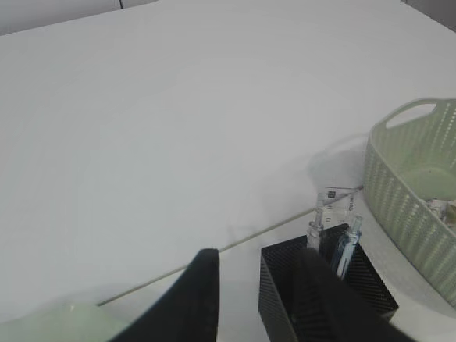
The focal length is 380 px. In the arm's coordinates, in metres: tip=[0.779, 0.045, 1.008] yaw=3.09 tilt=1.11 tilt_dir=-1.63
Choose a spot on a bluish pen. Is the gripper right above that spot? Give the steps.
Bluish pen: pixel (347, 242)
Spot straight below the gripper: below the image
Offset right in the image ≈ 0.070 m
Offset up in the image ≈ 0.093 m
Image right, in the arm's axes = (cos(yaw), sin(yaw)) = (cos(3.09), sin(3.09)) = (-0.999, 0.052)
Image up, in the arm's axes = (-sin(yaw), cos(yaw)) = (-0.052, -0.999)
Move = offset right × image right + offset up × image up = 0.070 × (-0.999, 0.052) + 0.093 × (-0.052, -0.999) = (-0.075, -0.089) m
New position = tip + move = (0.779, 0.045) + (-0.075, -0.089) = (0.704, -0.044) m
Length of the move = √((-0.075)² + (-0.089)²) = 0.116 m
Lined up (within 0.02 m)? 0.116 ≥ 0.02, so no
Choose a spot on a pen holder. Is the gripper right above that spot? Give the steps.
Pen holder: pixel (280, 311)
Spot straight below the gripper: below the image
Offset right in the image ≈ 0.023 m
Offset up in the image ≈ 0.052 m
Image right, in the arm's axes = (cos(yaw), sin(yaw)) = (cos(3.09), sin(3.09)) = (-0.999, 0.052)
Image up, in the arm's axes = (-sin(yaw), cos(yaw)) = (-0.052, -0.999)
Move = offset right × image right + offset up × image up = 0.023 × (-0.999, 0.052) + 0.052 × (-0.052, -0.999) = (-0.026, -0.051) m
New position = tip + move = (0.779, 0.045) + (-0.026, -0.051) = (0.753, -0.006) m
Length of the move = √((-0.026)² + (-0.051)²) = 0.057 m
Lined up (within 0.02 m)? 0.057 ≥ 0.02, so no
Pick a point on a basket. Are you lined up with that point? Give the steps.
Basket: pixel (421, 211)
Spot straight below the gripper: below the image
Offset right in the image ≈ 0.146 m
Offset up in the image ≈ 0.143 m
Image right, in the arm's axes = (cos(yaw), sin(yaw)) = (cos(3.09), sin(3.09)) = (-0.999, 0.052)
Image up, in the arm's axes = (-sin(yaw), cos(yaw)) = (-0.052, -0.999)
Move = offset right × image right + offset up × image up = 0.146 × (-0.999, 0.052) + 0.143 × (-0.052, -0.999) = (-0.153, -0.135) m
New position = tip + move = (0.779, 0.045) + (-0.153, -0.135) = (0.626, -0.090) m
Length of the move = √((-0.153)² + (-0.135)²) = 0.204 m
Lined up (within 0.02 m)? 0.204 ≥ 0.02, so no
